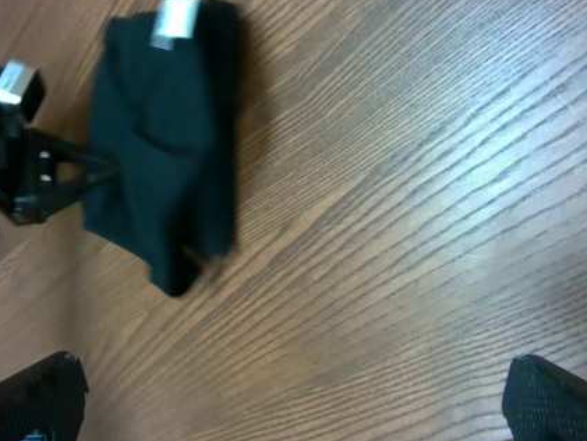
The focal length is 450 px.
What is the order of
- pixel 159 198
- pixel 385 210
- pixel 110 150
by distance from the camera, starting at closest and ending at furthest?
pixel 385 210
pixel 159 198
pixel 110 150

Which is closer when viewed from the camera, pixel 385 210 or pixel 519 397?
pixel 519 397

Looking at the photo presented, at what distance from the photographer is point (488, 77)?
261 millimetres

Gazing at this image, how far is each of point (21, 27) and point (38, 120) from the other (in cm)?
11.7

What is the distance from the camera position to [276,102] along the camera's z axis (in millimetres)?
342

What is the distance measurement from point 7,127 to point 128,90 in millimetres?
100

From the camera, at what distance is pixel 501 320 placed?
0.268 meters

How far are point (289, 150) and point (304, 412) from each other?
0.201 metres

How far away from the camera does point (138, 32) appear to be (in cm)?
35.2

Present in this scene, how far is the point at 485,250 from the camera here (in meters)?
0.270

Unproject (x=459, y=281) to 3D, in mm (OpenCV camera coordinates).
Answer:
(103, 37, 279)

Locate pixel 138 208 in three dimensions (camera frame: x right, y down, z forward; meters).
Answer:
(-0.131, -0.010, 0.383)

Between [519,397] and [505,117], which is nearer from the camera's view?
[519,397]

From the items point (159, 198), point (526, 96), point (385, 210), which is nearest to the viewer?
point (526, 96)

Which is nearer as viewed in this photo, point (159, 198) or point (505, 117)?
point (505, 117)

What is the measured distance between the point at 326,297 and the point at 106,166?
0.745ft

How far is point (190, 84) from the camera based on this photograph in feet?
1.086

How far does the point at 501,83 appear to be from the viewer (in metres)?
0.258

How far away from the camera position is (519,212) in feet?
0.848

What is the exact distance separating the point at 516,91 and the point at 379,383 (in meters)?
0.206

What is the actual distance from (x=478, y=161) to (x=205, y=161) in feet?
0.643

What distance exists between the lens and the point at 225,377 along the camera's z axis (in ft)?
1.285

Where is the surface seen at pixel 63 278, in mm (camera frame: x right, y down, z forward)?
(-263, 66, 517)
